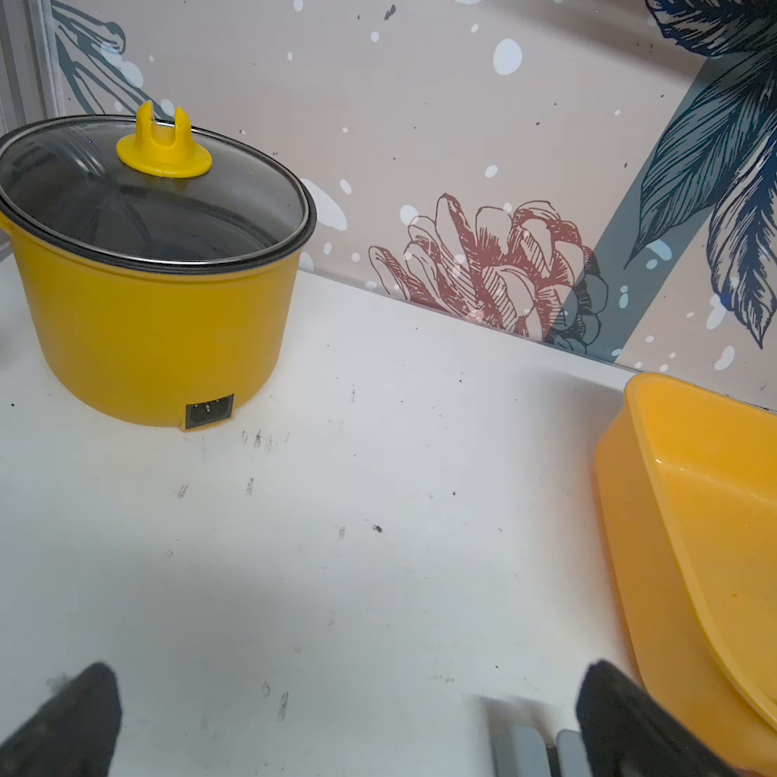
Q: What's the depth of the yellow pot located at (154, 248) in this frame in centimeters?
A: 22.4 cm, roughly.
Q: Are the gripper and the yellow pot located at (154, 248) aligned to within 5 cm?
A: Nope
